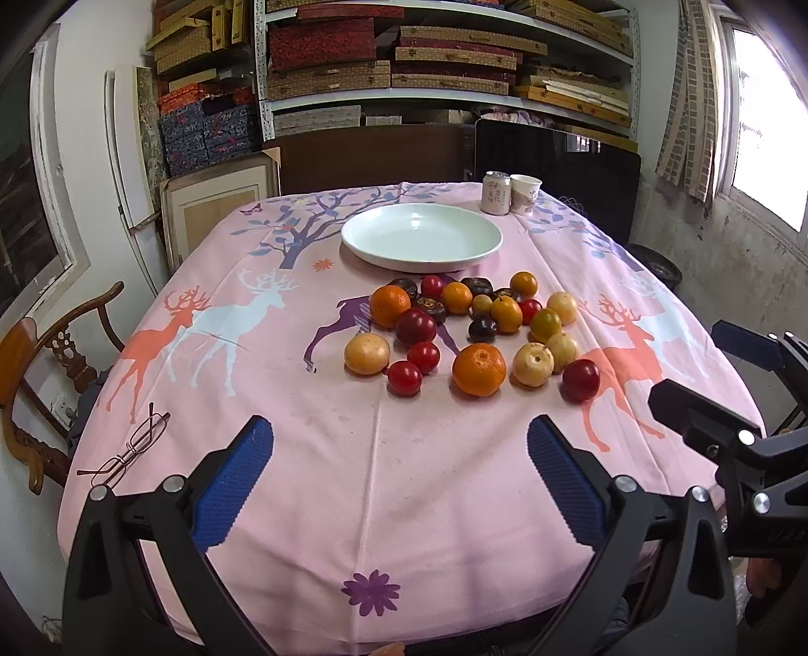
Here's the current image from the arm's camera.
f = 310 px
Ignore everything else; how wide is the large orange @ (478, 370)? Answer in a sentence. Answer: The breadth of the large orange @ (478, 370) is about 4.8 cm.
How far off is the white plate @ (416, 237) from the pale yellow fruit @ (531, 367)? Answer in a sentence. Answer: distance from the pale yellow fruit @ (531, 367) to the white plate @ (416, 237) is roughly 32.5 cm
